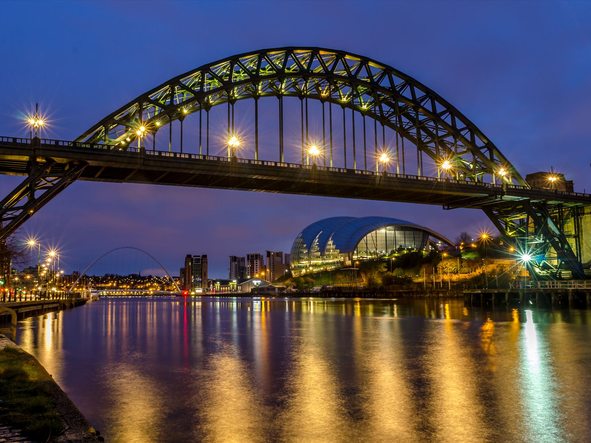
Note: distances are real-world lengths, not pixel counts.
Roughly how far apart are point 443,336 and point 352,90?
4146 cm

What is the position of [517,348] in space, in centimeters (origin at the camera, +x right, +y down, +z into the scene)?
(956, 544, 2249)

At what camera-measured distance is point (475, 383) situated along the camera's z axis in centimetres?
1473

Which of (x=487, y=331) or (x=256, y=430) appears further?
(x=487, y=331)

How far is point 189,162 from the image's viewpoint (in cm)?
4968

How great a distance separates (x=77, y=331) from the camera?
37.1m

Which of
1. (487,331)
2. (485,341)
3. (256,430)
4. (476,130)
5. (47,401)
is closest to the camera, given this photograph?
(47,401)

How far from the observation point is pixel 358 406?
39.8 feet

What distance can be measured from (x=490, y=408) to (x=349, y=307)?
201ft

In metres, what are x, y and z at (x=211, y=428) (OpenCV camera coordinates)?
(-1.72, 4.26, 10.67)

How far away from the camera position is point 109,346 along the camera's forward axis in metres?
26.7

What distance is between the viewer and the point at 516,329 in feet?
103

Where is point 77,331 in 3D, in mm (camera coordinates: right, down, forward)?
(-15695, 7915, 37090)

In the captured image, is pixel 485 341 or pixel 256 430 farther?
pixel 485 341

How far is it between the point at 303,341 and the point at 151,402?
14660 mm

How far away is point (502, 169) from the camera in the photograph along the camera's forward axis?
66317mm

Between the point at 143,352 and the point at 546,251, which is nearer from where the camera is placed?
the point at 143,352

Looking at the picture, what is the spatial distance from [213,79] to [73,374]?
42.3 meters

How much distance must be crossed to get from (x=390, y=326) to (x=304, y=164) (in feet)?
82.7

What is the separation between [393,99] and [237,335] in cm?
4328

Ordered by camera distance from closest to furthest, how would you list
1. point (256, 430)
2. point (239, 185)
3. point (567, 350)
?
point (256, 430) → point (567, 350) → point (239, 185)

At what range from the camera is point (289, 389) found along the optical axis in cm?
1438

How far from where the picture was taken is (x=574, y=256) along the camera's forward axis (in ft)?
215
